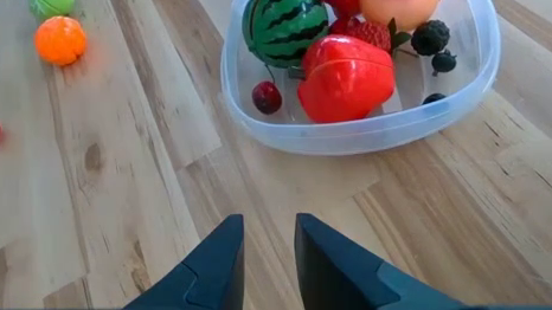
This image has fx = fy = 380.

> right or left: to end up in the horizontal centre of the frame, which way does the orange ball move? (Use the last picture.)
right
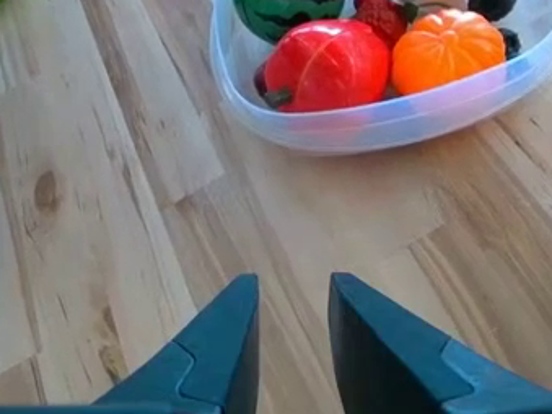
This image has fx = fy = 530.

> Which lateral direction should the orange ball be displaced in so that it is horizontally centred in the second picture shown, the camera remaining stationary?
left
